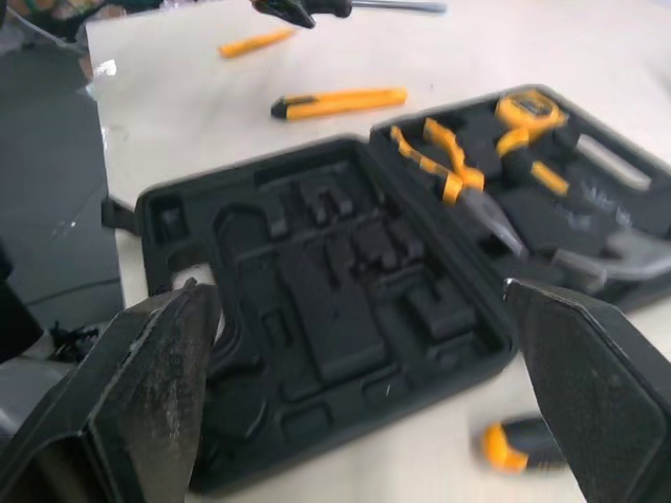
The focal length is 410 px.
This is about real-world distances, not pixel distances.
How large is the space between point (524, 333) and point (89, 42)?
0.721 m

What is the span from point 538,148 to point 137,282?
1.094 feet

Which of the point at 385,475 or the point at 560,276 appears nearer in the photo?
the point at 385,475

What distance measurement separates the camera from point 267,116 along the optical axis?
0.438m

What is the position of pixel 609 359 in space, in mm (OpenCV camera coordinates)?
(43, 17, 63)

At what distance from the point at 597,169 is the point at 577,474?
31.2cm

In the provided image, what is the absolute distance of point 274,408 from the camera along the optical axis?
22.1cm

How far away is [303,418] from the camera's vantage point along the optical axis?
0.721ft

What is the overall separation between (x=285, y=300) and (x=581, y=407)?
0.689ft

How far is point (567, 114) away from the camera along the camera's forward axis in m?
0.366

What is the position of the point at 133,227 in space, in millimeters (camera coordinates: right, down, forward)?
(-141, -16, 293)

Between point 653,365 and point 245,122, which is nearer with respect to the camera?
point 653,365

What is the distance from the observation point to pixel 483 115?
37.2 cm

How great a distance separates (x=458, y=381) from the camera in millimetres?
213

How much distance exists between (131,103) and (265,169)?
0.244 meters

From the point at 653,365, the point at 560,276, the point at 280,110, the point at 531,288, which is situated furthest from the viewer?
the point at 280,110

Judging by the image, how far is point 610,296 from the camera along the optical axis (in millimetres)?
249

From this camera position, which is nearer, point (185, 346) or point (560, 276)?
point (185, 346)

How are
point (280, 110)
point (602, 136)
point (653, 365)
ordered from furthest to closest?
point (280, 110) → point (602, 136) → point (653, 365)

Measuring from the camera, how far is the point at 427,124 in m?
0.366

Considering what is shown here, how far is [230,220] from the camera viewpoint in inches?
12.53

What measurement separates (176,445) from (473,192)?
0.278 meters

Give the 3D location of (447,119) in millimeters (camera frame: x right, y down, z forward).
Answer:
(104, -120, 377)
